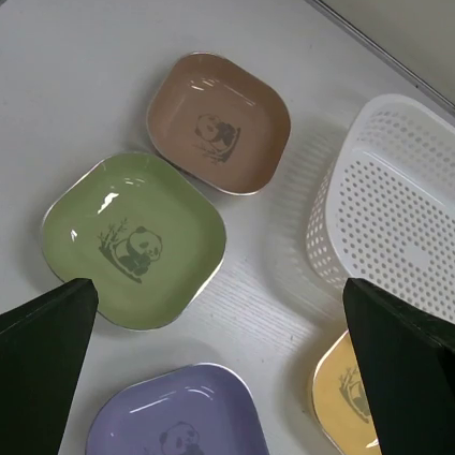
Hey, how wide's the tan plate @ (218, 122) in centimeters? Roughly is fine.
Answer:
14 centimetres
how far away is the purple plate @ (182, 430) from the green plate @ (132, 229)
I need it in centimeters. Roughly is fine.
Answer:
19 centimetres
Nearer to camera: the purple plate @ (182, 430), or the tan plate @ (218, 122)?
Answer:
The purple plate
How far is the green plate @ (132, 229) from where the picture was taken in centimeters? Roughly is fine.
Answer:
40 centimetres
